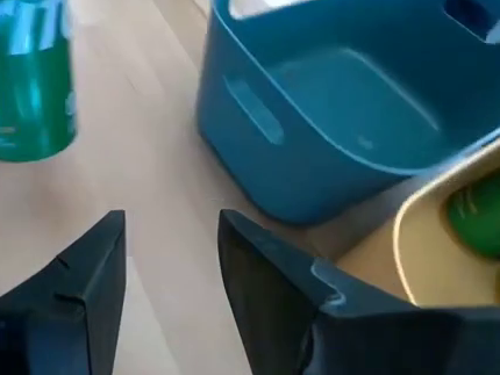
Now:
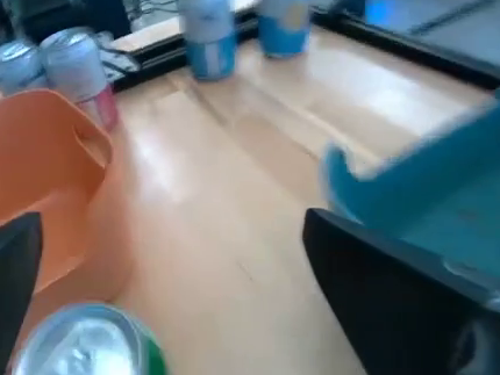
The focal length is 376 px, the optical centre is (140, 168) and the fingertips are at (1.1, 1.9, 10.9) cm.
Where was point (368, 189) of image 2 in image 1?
[239, 29]
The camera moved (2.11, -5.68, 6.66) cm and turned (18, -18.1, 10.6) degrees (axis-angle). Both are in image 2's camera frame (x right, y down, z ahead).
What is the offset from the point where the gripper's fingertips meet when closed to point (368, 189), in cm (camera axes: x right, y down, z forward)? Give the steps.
Match in image 1: (239, 29)
Lens distortion: small
Corrected for the turn = (239, 29) rotated by (-18, 18.1, -10.6) degrees = (349, 116)
Parallax in y = 116 - 189 = -73 px
Pixels from centre = 116 - 168 = -52 px
Depth = (focal length * move down - pixels from centre * move ahead) / parallax = (376 * (-5.68) - (-52) * 6.66) / (-73) = (-2135.68 - (-346.32)) / (-73) = -1789.36 / (-73) = 24.5 cm
Right of the camera = (x - centre x) * depth / focal length = (368 - 140) * 24.5 / 376 = 14.9 cm
Down from the camera = (y - centre y) * depth / focal length = (189 - 168) * 24.5 / 376 = 1.4 cm
Offset = (right, down, depth) - fingertips = (14.9, 1.4, 24.5) - (1.1, 1.9, 10.9) = (13.8, -0.5, 13.6) cm
Between the fingers? no
